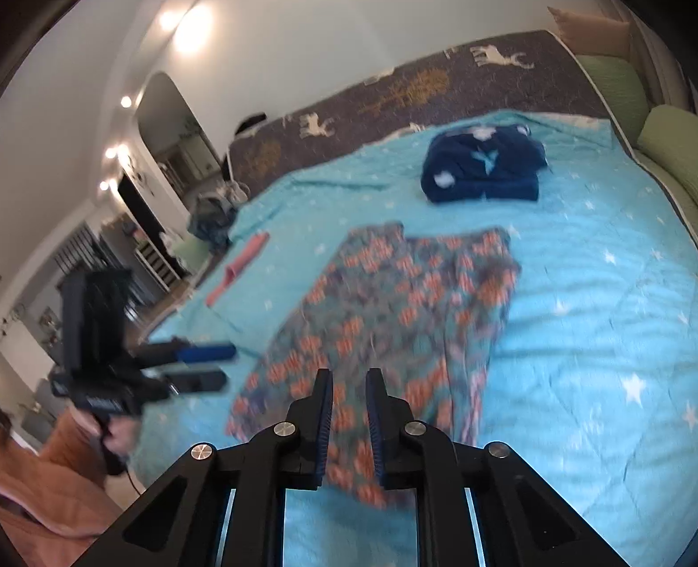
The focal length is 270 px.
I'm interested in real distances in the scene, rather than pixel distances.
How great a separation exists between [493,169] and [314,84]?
1.299 meters

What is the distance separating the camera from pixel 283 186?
3.967ft

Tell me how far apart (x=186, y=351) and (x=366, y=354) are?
0.168 metres

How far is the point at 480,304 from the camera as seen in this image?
0.182 metres

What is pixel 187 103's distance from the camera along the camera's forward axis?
4.861 feet

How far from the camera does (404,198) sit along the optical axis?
0.478m

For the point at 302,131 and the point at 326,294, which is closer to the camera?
the point at 326,294

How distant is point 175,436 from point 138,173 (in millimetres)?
3444

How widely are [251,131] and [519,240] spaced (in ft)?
5.167

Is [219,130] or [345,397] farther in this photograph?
[219,130]

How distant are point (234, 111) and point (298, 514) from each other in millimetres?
1968

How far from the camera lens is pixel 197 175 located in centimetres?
312.8

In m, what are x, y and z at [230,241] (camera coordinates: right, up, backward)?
(-0.575, 0.215, -1.244)

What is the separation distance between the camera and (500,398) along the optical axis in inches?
5.78

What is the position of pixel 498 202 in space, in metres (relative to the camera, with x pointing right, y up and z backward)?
(0.211, 0.119, -0.336)

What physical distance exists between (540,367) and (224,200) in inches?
58.94

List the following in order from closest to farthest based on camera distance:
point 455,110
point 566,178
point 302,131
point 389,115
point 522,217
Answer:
point 522,217
point 566,178
point 455,110
point 389,115
point 302,131

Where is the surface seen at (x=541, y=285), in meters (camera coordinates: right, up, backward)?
(0.171, 0.002, -0.202)

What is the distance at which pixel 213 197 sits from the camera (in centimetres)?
130.8

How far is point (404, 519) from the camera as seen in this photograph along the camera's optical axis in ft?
0.357

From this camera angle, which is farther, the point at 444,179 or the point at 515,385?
the point at 444,179

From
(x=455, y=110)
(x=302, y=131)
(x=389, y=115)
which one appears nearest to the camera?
(x=455, y=110)

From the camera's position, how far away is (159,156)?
2571 mm
